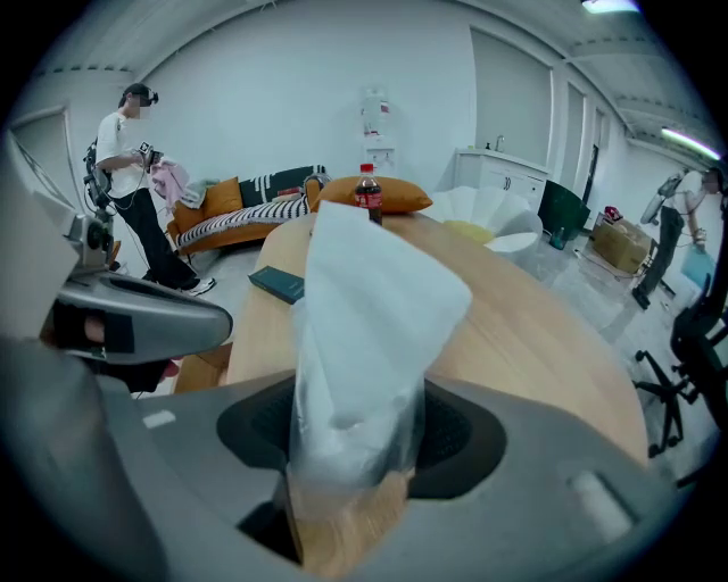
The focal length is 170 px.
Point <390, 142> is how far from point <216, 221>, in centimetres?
168.2
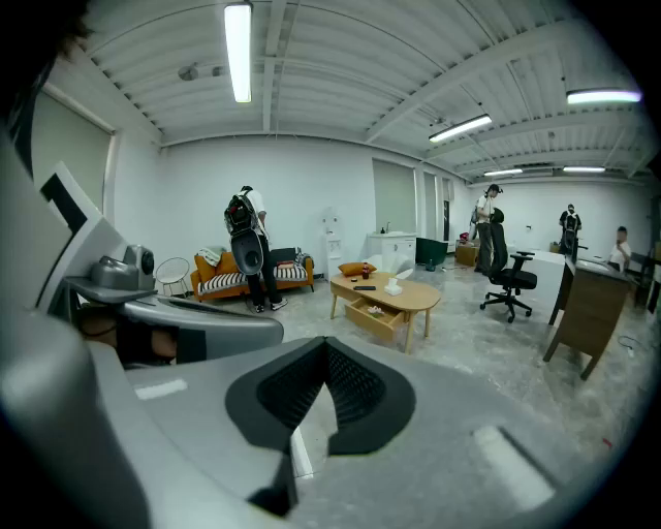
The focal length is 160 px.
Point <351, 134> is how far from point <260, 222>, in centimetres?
246.3
